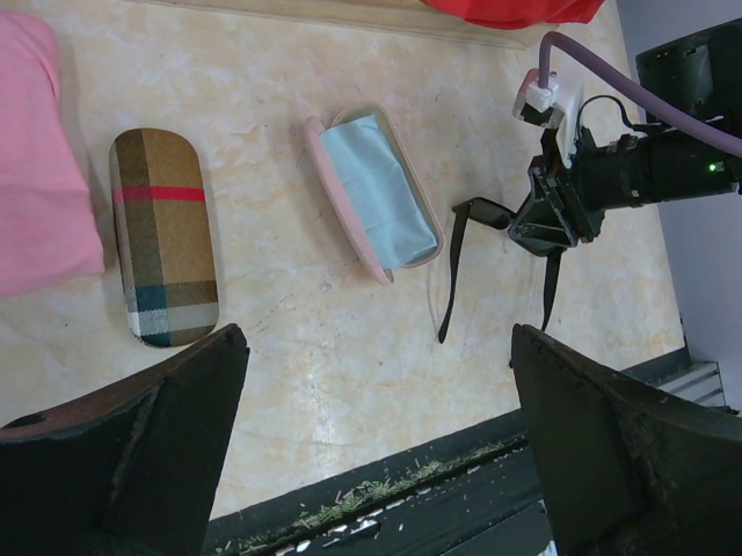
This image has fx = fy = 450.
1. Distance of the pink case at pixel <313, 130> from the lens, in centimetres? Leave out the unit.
37.2
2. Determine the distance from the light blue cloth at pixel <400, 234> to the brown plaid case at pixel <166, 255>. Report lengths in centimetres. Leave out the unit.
20.8
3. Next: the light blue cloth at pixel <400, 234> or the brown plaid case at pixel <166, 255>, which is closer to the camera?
brown plaid case
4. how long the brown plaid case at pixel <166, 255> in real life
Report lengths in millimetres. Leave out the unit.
156
